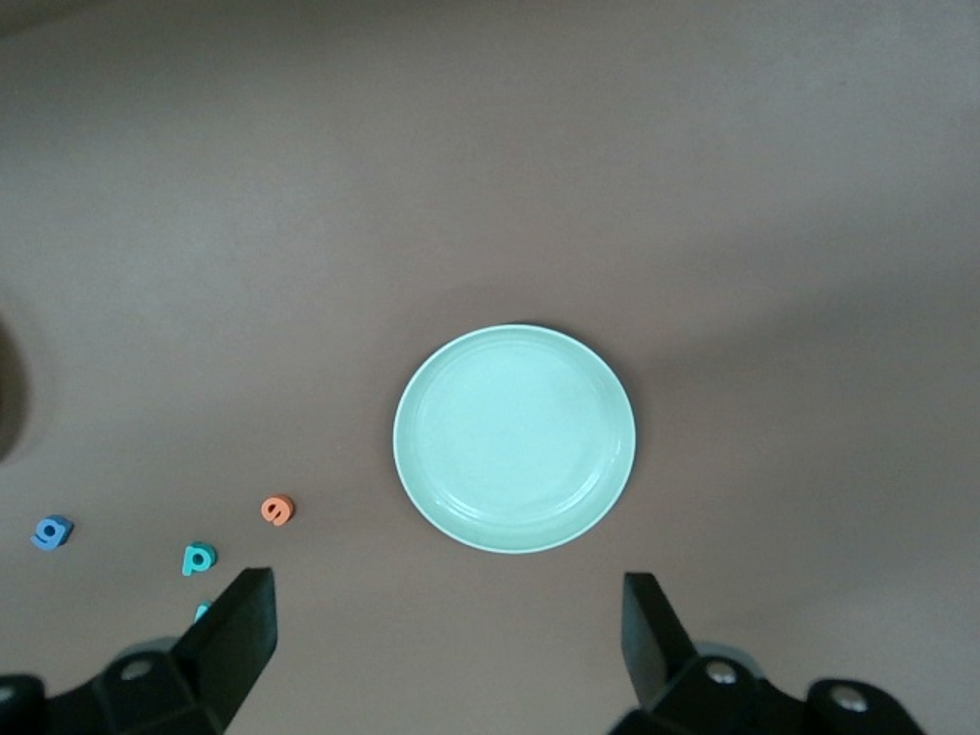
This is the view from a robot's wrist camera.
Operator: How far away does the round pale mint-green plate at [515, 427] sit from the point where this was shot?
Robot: 50.5 centimeters.
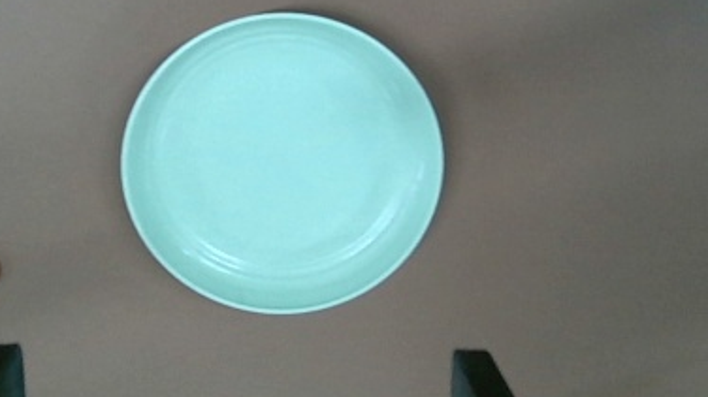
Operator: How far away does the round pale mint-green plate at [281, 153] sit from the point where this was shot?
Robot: 47.0 centimeters.
